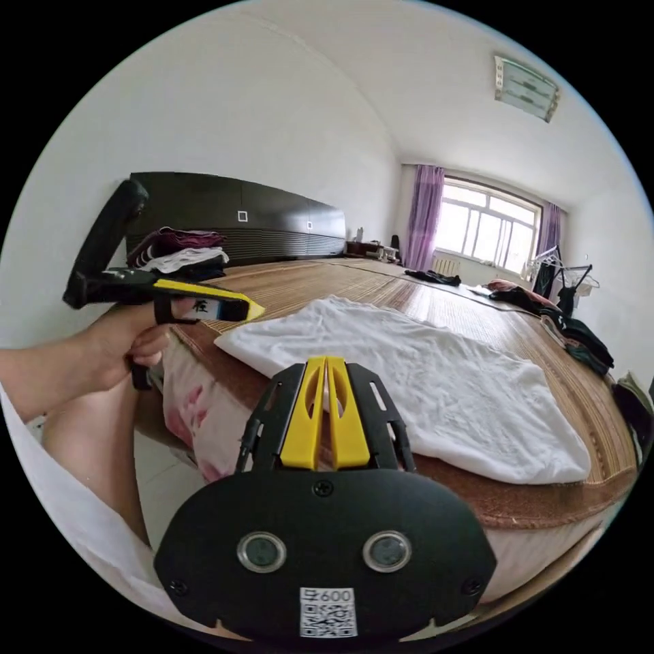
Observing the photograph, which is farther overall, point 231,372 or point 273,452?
point 231,372

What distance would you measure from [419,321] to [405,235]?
446.2 cm

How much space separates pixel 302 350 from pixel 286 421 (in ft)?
0.81

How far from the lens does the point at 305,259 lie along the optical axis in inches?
72.59

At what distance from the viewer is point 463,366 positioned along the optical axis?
317 mm

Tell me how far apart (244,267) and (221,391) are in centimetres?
117.1

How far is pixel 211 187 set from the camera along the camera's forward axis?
0.89 meters

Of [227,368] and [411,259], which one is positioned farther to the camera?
[411,259]

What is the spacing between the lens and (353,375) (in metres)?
0.10

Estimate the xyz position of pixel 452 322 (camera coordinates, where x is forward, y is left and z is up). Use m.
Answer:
(0.552, -0.415, 0.040)

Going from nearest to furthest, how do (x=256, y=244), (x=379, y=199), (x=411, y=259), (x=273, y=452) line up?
(x=273, y=452), (x=256, y=244), (x=379, y=199), (x=411, y=259)

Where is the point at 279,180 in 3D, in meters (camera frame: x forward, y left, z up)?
(1.369, 0.418, 1.377)

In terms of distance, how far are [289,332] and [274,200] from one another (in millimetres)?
1520

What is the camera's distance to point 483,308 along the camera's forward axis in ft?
2.60

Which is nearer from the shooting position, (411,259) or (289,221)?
(289,221)

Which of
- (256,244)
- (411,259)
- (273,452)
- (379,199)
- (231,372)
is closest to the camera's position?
(273,452)

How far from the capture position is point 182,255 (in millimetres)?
567

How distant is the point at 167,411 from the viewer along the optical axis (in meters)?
0.28

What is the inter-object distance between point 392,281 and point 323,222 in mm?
1428

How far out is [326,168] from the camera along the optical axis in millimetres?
1735

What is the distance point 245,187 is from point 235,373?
1486mm

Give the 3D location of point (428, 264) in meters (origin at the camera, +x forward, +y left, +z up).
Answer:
(3.873, -2.331, 1.601)

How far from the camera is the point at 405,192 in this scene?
3.60 metres
